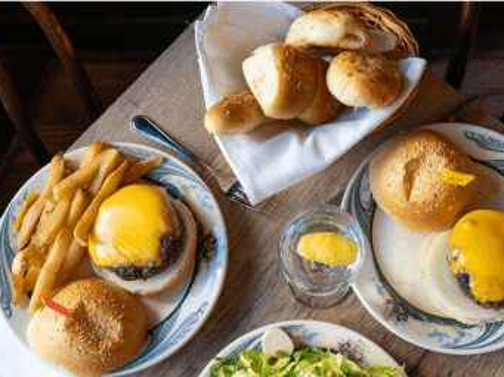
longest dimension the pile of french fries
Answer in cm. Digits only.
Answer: 20.2
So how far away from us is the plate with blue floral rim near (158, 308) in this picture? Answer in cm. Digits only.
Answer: 67.2
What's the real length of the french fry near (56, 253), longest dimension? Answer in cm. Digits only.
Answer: 14.1
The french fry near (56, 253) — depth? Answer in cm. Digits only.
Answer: 65.8
